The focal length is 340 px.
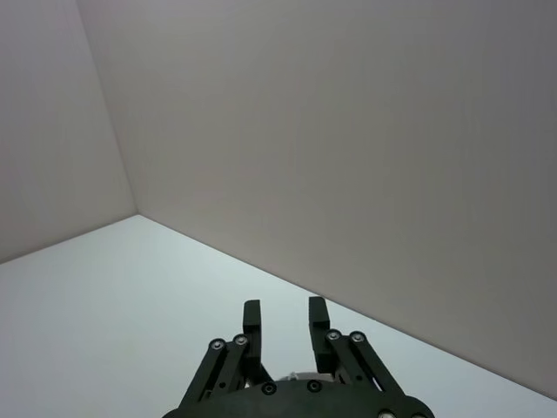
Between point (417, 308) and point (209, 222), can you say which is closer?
point (417, 308)

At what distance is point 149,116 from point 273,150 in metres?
0.37

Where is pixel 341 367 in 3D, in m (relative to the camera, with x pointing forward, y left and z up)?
(0.136, -0.026, -0.063)

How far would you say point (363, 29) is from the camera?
332 millimetres

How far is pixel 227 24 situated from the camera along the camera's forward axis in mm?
457

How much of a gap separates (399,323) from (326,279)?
118mm

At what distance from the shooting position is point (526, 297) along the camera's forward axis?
0.31m

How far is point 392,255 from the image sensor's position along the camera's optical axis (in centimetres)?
40.7

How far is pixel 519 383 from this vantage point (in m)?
0.35

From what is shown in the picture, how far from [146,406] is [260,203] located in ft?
1.03

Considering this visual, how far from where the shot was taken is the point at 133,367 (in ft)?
1.43

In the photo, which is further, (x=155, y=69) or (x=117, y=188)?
(x=117, y=188)

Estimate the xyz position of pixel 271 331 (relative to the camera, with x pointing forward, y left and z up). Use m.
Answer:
(0.465, 0.006, -0.166)

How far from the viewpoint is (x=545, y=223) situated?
0.28m

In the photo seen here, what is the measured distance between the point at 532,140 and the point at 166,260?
1.928 feet

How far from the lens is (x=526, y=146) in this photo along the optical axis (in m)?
0.27

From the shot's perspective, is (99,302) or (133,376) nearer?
(133,376)

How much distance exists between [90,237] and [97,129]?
0.25m

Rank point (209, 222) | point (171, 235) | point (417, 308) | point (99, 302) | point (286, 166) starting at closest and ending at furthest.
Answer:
point (417, 308)
point (286, 166)
point (99, 302)
point (209, 222)
point (171, 235)

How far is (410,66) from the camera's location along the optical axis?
31.4cm

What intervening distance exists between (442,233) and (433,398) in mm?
168

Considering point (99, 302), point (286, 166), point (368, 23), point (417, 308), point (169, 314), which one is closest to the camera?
point (368, 23)

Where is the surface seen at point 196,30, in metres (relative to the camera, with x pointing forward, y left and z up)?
(0.502, 0.118, 0.265)
